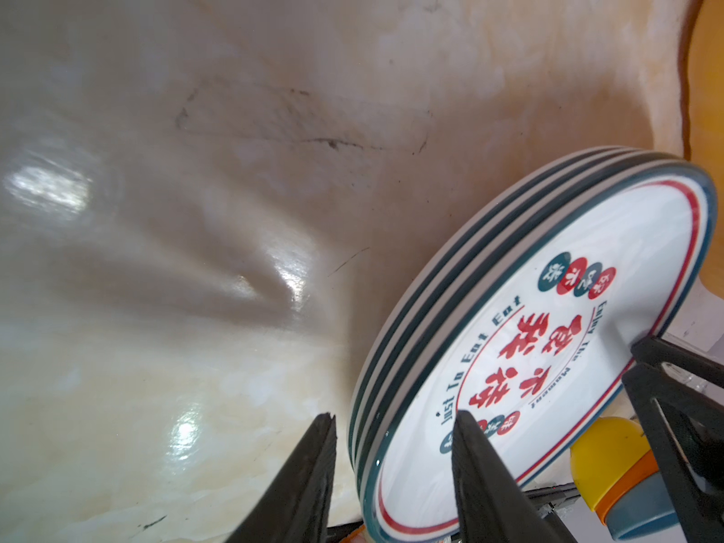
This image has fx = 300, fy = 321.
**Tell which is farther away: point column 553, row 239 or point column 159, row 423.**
Point column 159, row 423, I'd say.

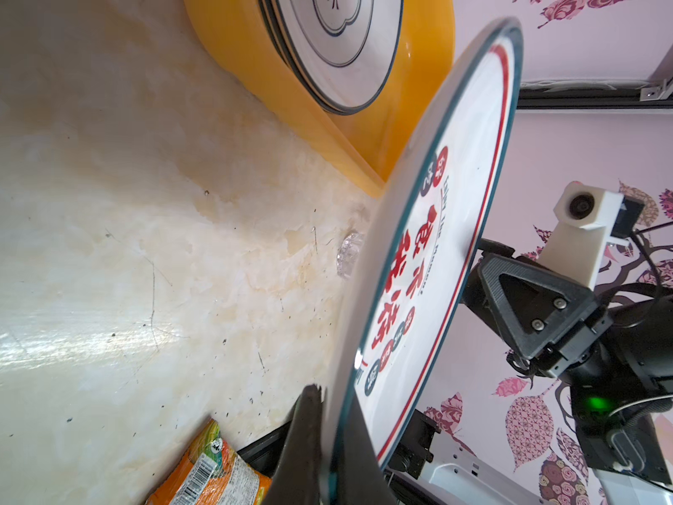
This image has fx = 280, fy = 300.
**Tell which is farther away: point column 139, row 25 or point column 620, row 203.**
Point column 620, row 203, I'd say.

